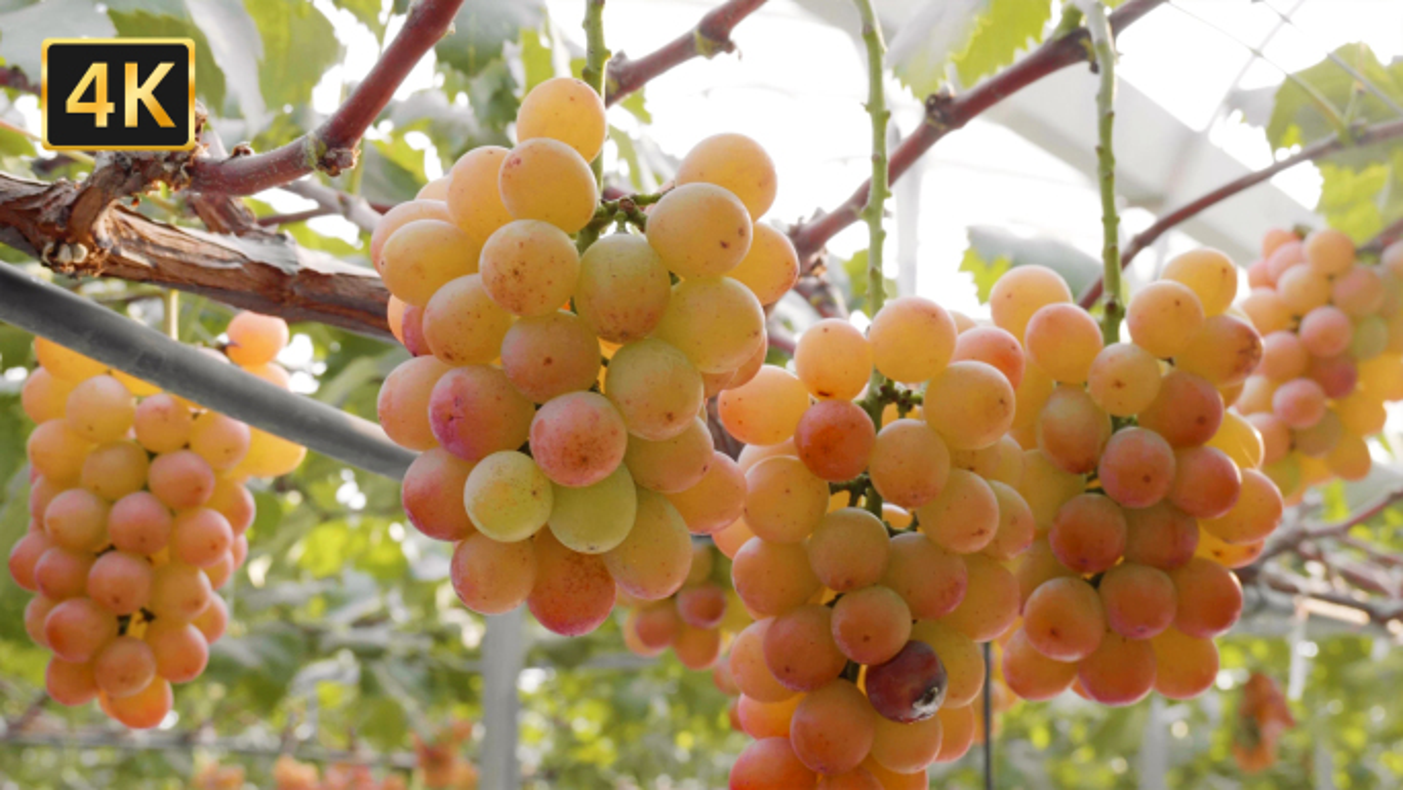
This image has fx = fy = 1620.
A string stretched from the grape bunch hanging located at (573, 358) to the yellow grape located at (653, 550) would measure 52 millimetres.
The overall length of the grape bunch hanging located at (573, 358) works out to 127 millimetres.
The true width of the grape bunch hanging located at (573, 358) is 86 millimetres.
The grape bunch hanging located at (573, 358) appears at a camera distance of 387 millimetres.
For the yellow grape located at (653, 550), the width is 26 millimetres.
